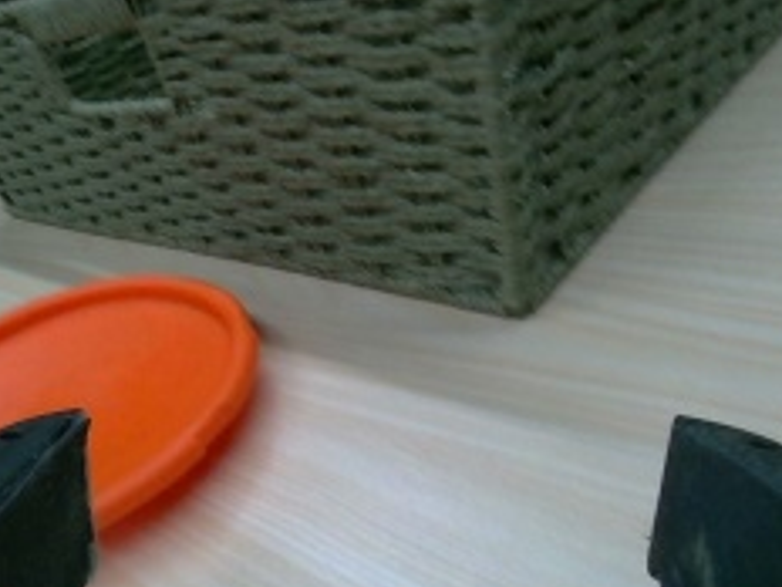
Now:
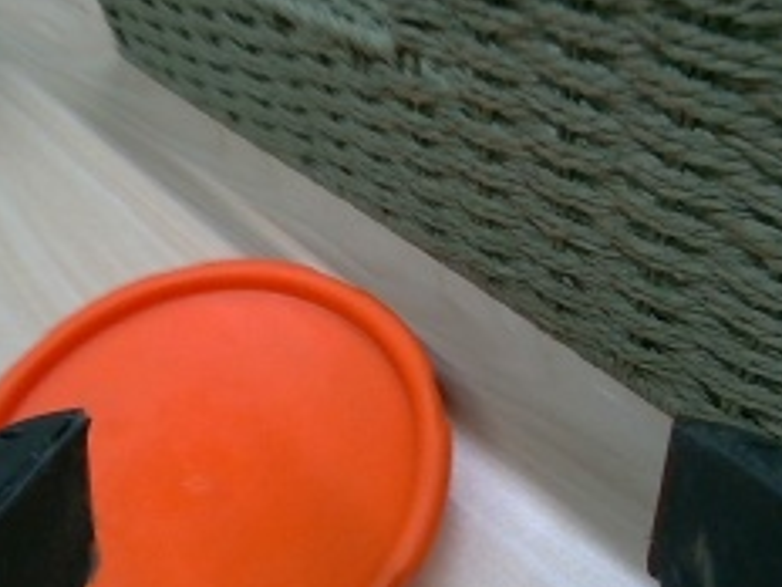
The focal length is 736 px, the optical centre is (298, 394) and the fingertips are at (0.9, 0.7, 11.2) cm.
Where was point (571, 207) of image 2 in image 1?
[299, 160]
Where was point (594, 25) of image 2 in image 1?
[263, 27]
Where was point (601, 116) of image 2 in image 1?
[288, 85]
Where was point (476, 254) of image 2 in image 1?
[266, 236]
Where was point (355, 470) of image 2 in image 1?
[191, 385]
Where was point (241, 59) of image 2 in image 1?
[87, 165]
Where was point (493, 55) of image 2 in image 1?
[222, 75]
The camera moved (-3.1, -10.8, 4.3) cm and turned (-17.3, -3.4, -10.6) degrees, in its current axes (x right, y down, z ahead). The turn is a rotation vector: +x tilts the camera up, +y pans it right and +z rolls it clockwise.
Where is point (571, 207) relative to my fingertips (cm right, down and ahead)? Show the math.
In image 1: (299, 160)
Lens distortion: small
Corrected for the turn = (299, 160) rotated by (17.3, 3.4, 10.6) degrees = (420, -111)
Disparity in y = -111 − 207 = -318 px
Pixels from centre = -111 − 394 = -505 px
Depth = (focal length × move down − pixels from centre × move ahead) ÷ disparity = (736 × (-10.8) − (-505) × 4.3) ÷ (-318) = (-7948.8 − (-2171.5)) ÷ (-318) = -5777.3 ÷ (-318) = 18.2 cm
Right of the camera = (x − centre x) × depth ÷ focal length = (571 − 298) × 18.2 ÷ 736 = 6.8 cm
Down from the camera = (y − centre y) × depth ÷ focal length = (207 − 394) × 18.2 ÷ 736 = -4.6 cm
Offset = (right, down, depth) − fingertips = (6.8, -4.6, 18.2) − (0.9, 0.7, 11.2) = (5.9, -5.3, 7.0) cm
Is that point where the fingertips would close? no
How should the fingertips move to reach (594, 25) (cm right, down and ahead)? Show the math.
In image 1: (263, 27)
Lens distortion: small
Corrected for the turn = (263, 27) rotated by (17.3, 3.4, 10.6) degrees = (412, -307)
Disparity in y = -307 − 25 = -332 px
Pixels from centre = -307 − 394 = -701 px
Depth = (focal length × move down − pixels from centre × move ahead) ÷ disparity = (736 × (-10.8) − (-701) × 4.3) ÷ (-332) = (-7948.8 − (-3014.3)) ÷ (-332) = -4934.5 ÷ (-332) = 14.9 cm
Right of the camera ≈ 6.1 cm
Down from the camera ≈ -7.6 cm
Offset = (right, down, depth) − fingertips = (6.1, -7.6, 14.9) − (0.9, 0.7, 11.2) = (5.2, -8.3, 3.7) cm
Is that point where the fingertips would close? no
